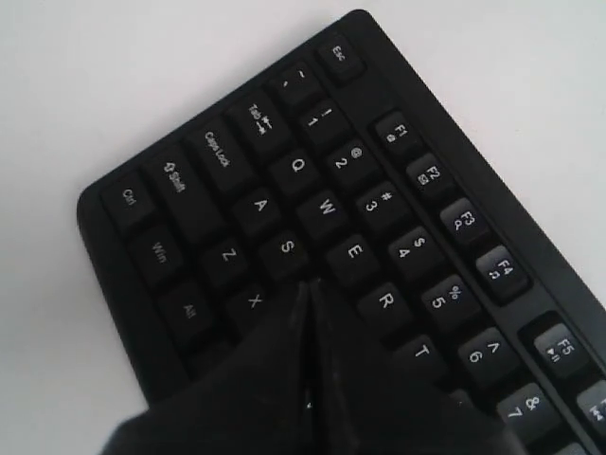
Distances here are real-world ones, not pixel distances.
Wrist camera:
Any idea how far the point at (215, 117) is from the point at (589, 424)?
15.9 centimetres

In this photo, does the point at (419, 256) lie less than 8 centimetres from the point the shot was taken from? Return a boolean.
False

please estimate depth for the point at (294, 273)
16.0 centimetres

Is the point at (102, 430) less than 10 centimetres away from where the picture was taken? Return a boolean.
False

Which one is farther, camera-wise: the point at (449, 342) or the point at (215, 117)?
The point at (215, 117)

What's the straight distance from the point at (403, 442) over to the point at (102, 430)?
15.8 centimetres

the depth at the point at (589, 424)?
13.7 centimetres

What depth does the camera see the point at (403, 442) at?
5.1 centimetres

